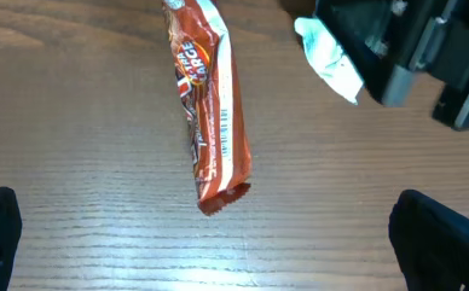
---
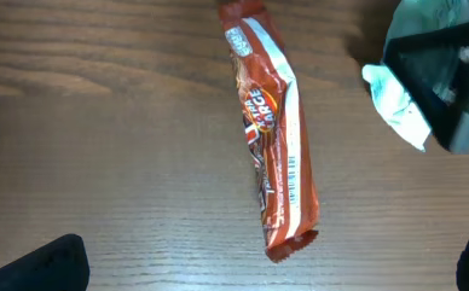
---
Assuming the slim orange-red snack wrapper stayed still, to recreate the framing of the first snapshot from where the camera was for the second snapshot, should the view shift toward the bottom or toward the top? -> Toward the bottom.
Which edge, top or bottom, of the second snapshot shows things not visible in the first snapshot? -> Top.
